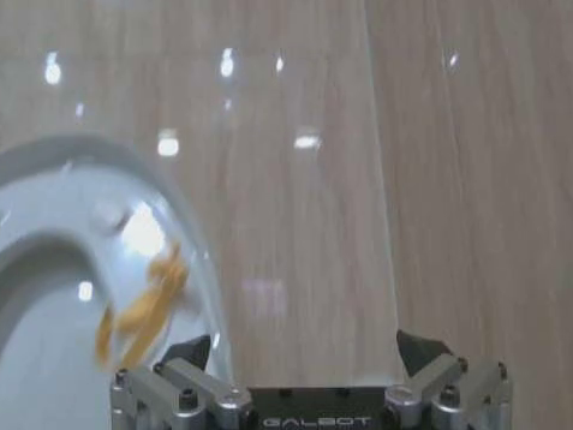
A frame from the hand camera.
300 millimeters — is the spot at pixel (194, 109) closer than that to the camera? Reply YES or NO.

NO

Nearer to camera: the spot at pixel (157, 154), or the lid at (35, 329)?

the lid at (35, 329)

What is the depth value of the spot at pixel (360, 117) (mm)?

752 millimeters

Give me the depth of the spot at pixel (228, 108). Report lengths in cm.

72.8 centimeters

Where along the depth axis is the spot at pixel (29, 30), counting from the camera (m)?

0.712 meters

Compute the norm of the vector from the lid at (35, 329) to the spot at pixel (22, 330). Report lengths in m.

0.013 meters

